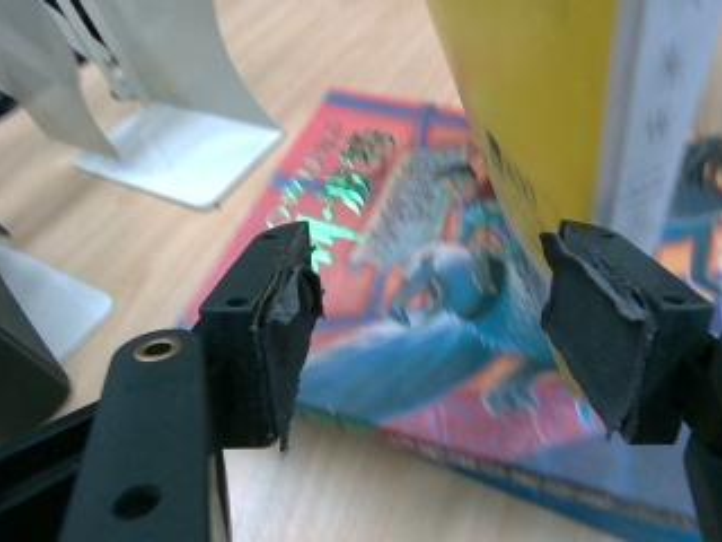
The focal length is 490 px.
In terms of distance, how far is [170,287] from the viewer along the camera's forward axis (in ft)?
0.901

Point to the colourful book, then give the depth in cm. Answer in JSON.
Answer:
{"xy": [420, 226], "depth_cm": 20.4}

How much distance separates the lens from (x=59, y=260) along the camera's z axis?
0.303m

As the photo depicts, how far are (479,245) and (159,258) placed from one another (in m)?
0.189

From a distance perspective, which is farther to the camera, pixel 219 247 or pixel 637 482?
pixel 219 247

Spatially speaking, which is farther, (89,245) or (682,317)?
(89,245)

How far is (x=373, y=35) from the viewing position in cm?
43.2

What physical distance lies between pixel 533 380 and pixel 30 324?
0.833 feet

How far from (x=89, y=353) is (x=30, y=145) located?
8.92 inches

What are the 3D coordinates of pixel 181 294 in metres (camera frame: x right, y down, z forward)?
(-0.095, 0.013, 0.270)

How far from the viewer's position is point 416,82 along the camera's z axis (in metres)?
0.373

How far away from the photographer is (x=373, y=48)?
41.6 centimetres

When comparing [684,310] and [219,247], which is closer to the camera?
[684,310]

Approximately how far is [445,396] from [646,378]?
93 mm

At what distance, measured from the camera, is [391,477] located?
190mm

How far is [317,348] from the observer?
17.8 centimetres

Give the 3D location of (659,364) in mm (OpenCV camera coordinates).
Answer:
(45, 14, 69)

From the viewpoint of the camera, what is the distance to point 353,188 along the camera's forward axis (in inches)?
8.71
